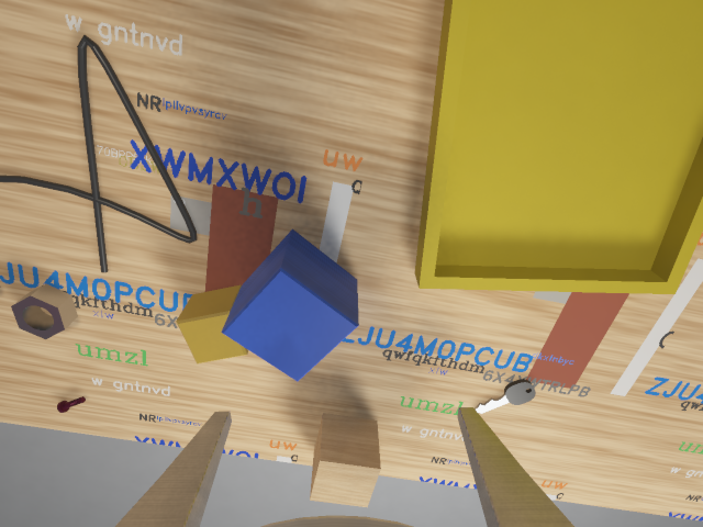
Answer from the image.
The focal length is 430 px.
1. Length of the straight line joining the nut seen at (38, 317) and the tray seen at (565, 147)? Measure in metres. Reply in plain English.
Around 0.302 m.
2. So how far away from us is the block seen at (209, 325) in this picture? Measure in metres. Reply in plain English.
Its depth is about 0.225 m.
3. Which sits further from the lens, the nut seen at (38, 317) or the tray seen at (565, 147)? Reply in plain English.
The nut is more distant.
